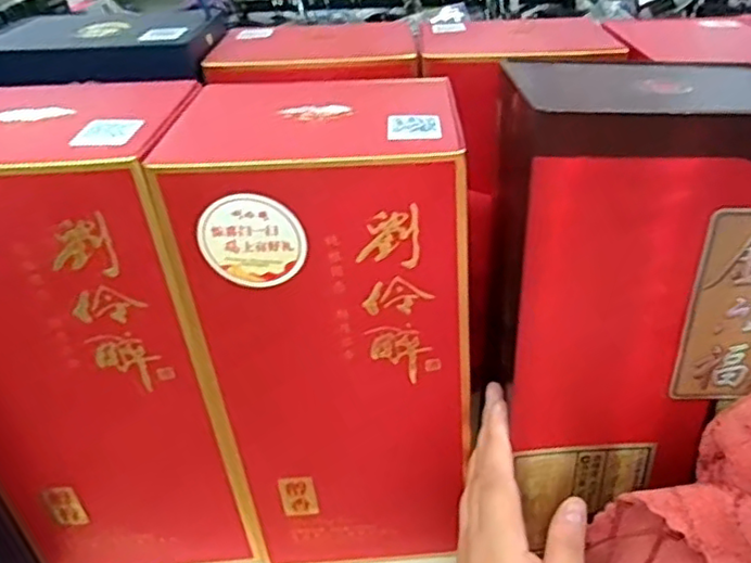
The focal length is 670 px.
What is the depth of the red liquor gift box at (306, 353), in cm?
42.7
